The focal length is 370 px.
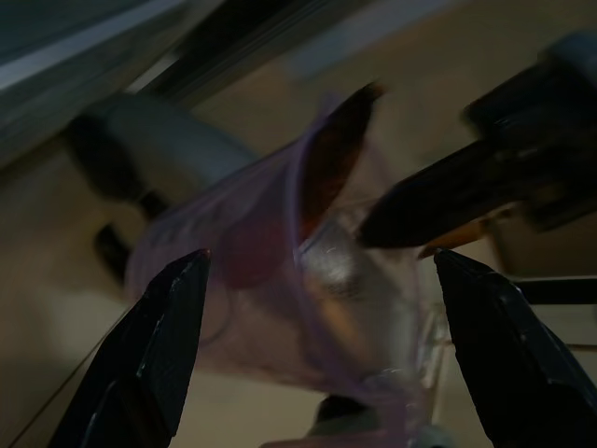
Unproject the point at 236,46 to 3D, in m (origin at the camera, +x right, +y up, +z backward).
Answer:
(-0.072, 0.206, -0.426)

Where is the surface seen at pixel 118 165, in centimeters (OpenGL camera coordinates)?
(-16.4, 5.4, -33.7)

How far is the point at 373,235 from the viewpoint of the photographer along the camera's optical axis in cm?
20.1

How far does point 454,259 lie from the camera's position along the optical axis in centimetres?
10.1

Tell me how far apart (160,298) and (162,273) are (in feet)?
0.04

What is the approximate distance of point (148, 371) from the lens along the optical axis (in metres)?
0.07

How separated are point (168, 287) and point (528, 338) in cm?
7.6

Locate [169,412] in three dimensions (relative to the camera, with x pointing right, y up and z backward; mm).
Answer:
(-27, -38, -76)

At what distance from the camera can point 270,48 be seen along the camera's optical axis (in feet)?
1.35

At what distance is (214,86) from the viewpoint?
1.554ft

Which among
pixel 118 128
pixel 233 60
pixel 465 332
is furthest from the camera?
pixel 233 60

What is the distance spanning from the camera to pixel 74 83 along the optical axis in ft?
1.18

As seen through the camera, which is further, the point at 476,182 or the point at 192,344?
the point at 476,182

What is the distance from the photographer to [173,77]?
50.2cm

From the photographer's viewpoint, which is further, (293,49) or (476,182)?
(293,49)

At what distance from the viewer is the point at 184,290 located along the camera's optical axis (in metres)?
0.09

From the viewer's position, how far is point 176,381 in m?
0.08

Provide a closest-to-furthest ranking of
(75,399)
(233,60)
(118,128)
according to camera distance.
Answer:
(75,399)
(118,128)
(233,60)

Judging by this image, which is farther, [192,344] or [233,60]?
[233,60]
